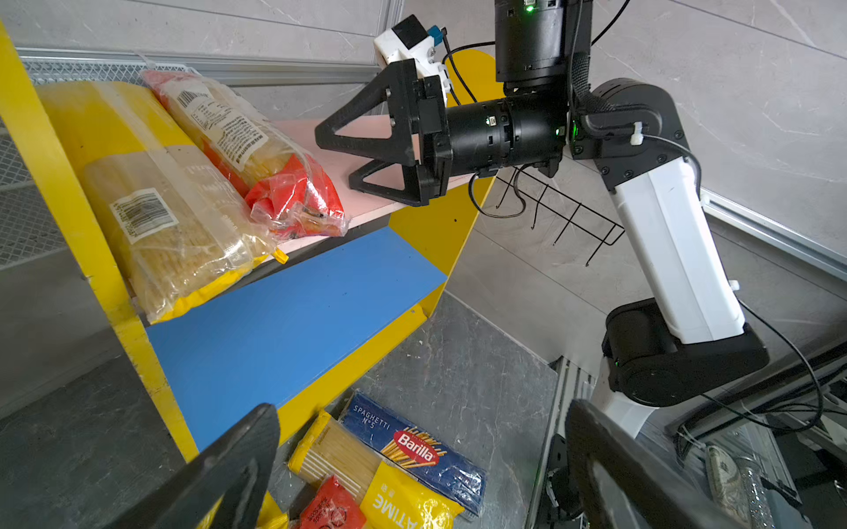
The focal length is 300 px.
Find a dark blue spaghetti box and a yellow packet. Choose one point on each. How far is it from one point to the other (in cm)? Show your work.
Dark blue spaghetti box: at (386, 432), depth: about 50.5 cm
Yellow packet: at (398, 504), depth: about 44.7 cm
Gap across the image: about 7.2 cm
Depth gap = 50.5 - 44.7 = 5.8 cm
Straight-line distance = sqrt(gap across the image^2 + depth gap^2) = sqrt(7.2^2 + 5.8^2) = 9.2 cm
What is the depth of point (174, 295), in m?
0.16
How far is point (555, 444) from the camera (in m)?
0.61
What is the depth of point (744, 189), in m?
0.49
